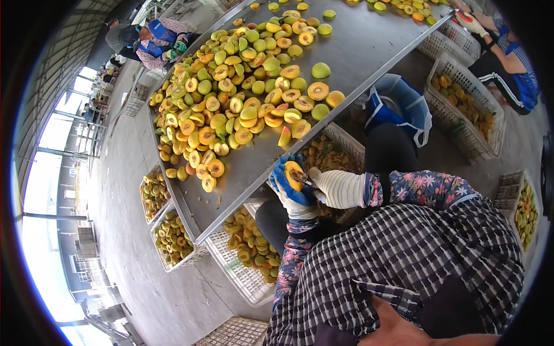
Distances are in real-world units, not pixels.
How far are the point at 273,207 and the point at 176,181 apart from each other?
55.3 cm

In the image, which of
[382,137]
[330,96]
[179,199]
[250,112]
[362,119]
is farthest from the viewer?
[362,119]

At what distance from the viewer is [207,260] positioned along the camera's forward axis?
3.835 feet

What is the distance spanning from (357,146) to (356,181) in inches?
13.65

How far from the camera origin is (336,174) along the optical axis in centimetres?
35.8

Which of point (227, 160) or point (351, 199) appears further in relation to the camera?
point (227, 160)

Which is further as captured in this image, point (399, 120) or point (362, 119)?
point (362, 119)

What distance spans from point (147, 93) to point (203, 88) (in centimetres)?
254.6

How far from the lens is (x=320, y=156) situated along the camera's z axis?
911 millimetres

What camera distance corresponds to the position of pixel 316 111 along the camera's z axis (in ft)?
1.692

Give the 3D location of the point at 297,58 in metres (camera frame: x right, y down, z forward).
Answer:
(0.053, -0.477, 0.603)

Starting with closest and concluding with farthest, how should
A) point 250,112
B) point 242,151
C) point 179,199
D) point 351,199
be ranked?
point 351,199 → point 250,112 → point 242,151 → point 179,199

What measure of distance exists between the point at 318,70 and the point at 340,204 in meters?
0.456

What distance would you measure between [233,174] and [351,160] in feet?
1.793

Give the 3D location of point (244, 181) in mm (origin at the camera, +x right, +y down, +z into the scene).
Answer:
(-143, 18, 623)

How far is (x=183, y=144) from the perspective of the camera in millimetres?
711

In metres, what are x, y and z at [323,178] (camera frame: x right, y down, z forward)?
(0.079, 0.004, 0.361)

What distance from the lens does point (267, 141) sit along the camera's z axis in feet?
2.013

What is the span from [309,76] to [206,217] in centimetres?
68.7

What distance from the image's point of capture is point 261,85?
597 mm

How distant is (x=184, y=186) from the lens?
73.9 centimetres

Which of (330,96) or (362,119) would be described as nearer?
(330,96)

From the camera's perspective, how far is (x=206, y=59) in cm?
59.4
